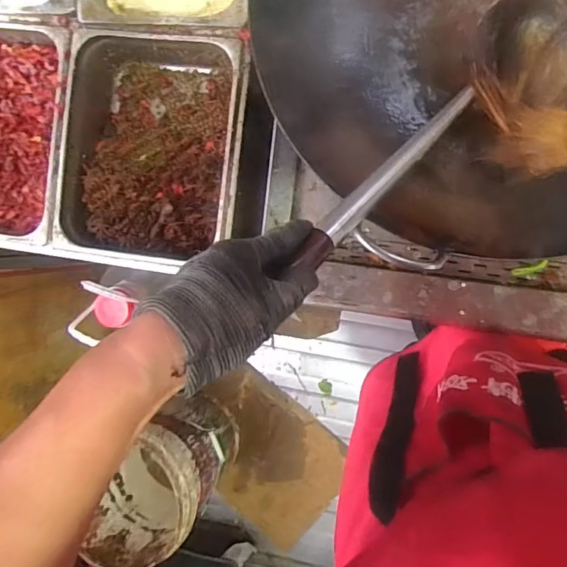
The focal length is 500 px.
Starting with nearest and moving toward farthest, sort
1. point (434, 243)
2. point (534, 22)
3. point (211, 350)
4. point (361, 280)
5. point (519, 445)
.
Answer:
point (211, 350)
point (519, 445)
point (434, 243)
point (534, 22)
point (361, 280)

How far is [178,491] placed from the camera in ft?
3.719

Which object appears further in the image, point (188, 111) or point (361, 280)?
point (188, 111)

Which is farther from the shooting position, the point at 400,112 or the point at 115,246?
the point at 115,246

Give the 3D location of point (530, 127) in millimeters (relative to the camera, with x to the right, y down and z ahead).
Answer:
(233, -147, 430)

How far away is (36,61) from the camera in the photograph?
80.2 centimetres

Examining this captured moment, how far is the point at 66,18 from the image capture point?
0.722 metres

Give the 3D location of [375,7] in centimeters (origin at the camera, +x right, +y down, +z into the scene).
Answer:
(10.6, -31.4, 53.1)

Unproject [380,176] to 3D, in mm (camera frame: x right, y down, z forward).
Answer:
(84, -92, 408)

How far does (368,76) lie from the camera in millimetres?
536

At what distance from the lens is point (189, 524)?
116.8 centimetres

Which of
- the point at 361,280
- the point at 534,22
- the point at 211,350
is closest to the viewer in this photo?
the point at 211,350

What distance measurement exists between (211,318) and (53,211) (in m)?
0.590

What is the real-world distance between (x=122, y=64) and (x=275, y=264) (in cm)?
61.7

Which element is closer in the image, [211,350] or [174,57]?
[211,350]

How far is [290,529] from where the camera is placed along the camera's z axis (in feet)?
5.251

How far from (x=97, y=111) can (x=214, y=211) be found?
255 mm

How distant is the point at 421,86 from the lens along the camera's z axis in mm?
557

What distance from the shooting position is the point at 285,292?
31.2cm

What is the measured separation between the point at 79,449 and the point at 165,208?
0.501 m

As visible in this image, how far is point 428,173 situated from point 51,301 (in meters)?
1.081

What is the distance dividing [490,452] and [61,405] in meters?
0.311

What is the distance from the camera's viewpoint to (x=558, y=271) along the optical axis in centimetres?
58.7
